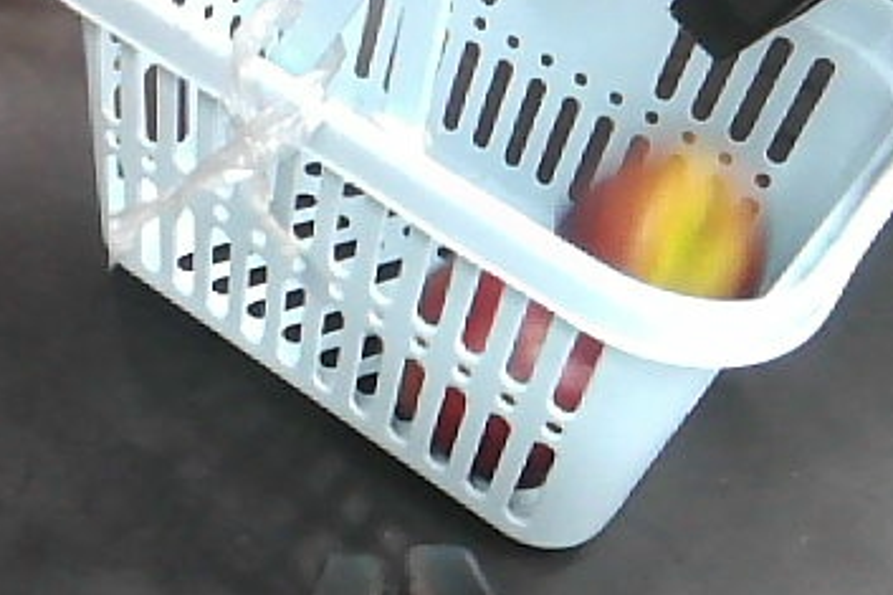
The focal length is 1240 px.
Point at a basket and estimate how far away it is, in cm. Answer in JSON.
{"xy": [388, 155], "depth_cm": 33.7}
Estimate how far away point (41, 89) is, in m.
0.561
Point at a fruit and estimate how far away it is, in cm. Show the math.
Pixel: (669, 219)
Endpoints: (600, 183), (763, 264)
Apparent span = √((763 - 600)² + (264 - 183)²) = 182 px
Physical span ≈ 6.6 cm
Depth = focal length · physical span / apparent span = 1240 · 6.6 / 182 = 45.0 cm
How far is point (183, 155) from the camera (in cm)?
41.4
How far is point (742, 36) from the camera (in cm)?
33.9
